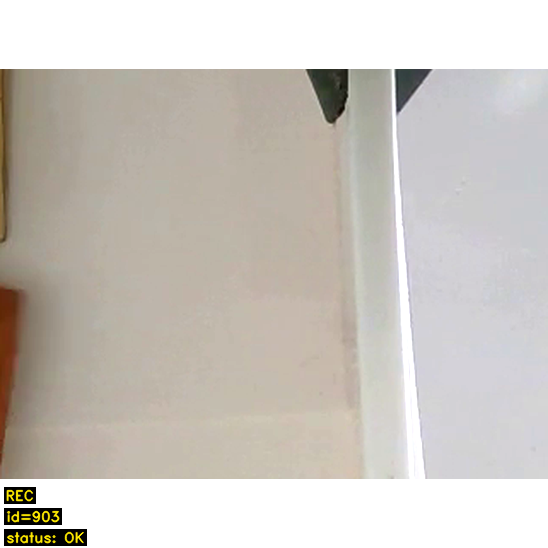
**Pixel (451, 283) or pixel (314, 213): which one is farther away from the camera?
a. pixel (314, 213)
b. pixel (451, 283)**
b.

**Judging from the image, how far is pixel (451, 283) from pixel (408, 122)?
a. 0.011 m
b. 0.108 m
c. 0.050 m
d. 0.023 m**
b.

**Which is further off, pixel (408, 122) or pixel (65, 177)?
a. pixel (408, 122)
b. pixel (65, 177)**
a.

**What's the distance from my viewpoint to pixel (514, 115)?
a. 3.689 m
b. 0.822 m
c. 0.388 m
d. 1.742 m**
c.

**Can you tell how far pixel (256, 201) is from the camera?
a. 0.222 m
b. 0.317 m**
a.

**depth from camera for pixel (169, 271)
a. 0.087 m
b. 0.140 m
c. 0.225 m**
c.

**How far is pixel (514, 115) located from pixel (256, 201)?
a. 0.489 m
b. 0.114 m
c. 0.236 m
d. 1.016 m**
c.

